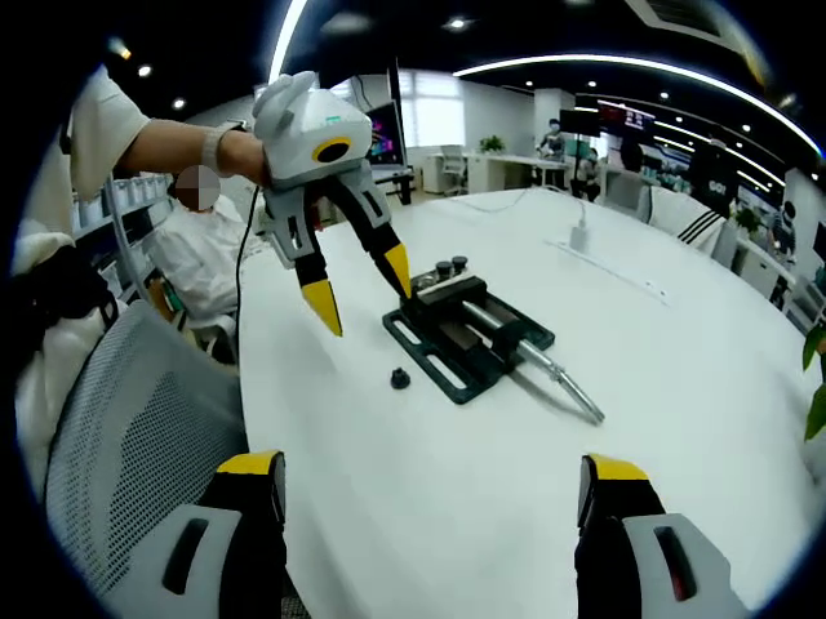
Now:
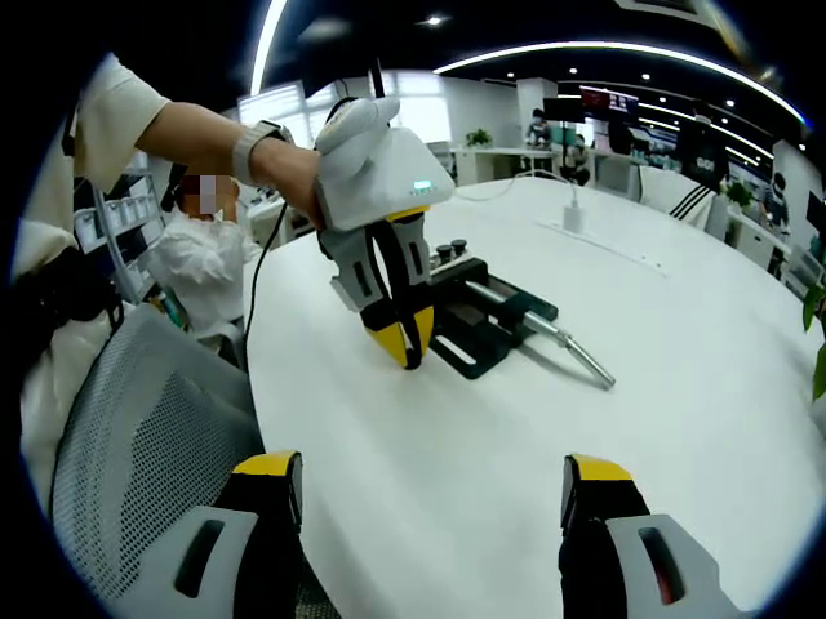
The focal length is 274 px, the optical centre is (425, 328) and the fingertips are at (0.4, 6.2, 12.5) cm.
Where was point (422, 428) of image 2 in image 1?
[408, 449]
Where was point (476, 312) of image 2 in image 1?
[471, 335]
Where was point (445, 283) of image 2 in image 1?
[442, 302]
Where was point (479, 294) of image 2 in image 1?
[475, 317]
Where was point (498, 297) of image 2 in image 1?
[495, 322]
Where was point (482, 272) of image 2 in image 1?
[480, 293]
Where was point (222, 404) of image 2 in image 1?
[211, 405]
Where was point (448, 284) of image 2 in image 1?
[444, 303]
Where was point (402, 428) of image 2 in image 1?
[387, 447]
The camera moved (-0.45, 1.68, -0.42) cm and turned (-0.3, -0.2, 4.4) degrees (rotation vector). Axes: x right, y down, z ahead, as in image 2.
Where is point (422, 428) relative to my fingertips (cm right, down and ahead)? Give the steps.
Same point in image 1: (408, 449)
Lens distortion: too large to triangulate
Depth ≈ 19.8 cm
Right of the camera ≈ -0.2 cm
Down from the camera ≈ 7.6 cm
From the fingertips = (right, down, depth) − fingertips = (-0.2, 7.6, 19.8) − (0.4, 6.2, 12.5) = (-0.6, 1.4, 7.3) cm
Between the fingers? no
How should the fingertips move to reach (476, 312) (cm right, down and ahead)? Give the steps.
Same point in image 1: (471, 335)
Lens distortion: small
Corrected for the turn = (471, 335) rotated by (0.3, 0.2, -4.4) degrees = (472, 330)
Shift in y = 330 − 312 = 18 px
Pixels from centre = 330 − 328 = 2 px
Depth = (focal length × move down − pixels from centre × move ahead) / shift = (274 × 1.68 − 2 × (-0.42)) / 18 = (460.32 − (-0.84)) / 18 = 461.16 / 18 = 25.6 cm
Right of the camera = (x − centre x) × depth / focal length = (476 − 425) × 25.6 / 274 = 4.8 cm
Down from the camera = (y − centre y) × depth / focal length = (312 − 328) × 25.6 / 274 = -1.5 cm
From the fingertips = (right, down, depth) − fingertips = (4.8, -1.5, 25.6) − (0.4, 6.2, 12.5) = (4.4, -7.7, 13.1) cm
Between the fingers? no
